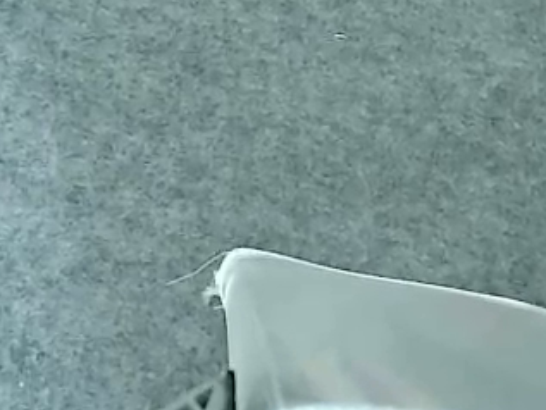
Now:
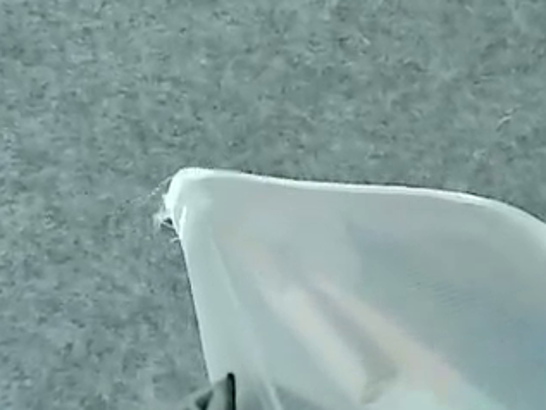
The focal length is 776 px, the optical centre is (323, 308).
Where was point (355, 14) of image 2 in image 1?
[511, 98]
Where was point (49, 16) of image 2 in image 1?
[233, 44]
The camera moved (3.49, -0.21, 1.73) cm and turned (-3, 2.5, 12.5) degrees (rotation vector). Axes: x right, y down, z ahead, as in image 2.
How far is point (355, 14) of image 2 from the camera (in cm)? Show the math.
In image 1: (511, 98)
Lens distortion: small
Corrected for the turn = (511, 98) rotated by (3, -2.5, -12.5) degrees = (424, 23)
Disparity in x = 424 − 355 = 69 px
Pixels from centre = 424 − 323 = 101 px
Depth = (focal length × move right − pixels from centre × move ahead) / disparity = (776 × 3.49 − 101 × 1.73) / 69 = (2708.24 − 174.73) / 69 = 2533.51 / 69 = 36.7 cm
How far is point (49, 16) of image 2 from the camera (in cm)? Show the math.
In image 1: (233, 44)
Lens distortion: small
Corrected for the turn = (233, 44) rotated by (3, -2.5, -12.5) degrees = (136, 26)
Disparity in x = 136 − 49 = 87 px
Pixels from centre = 136 − 323 = -187 px
Depth = (focal length × move right − pixels from centre × move ahead) / disparity = (776 × 3.49 − (-187) × 1.73) / 87 = (2708.24 − (-323.51)) / 87 = 3031.75 / 87 = 34.8 cm
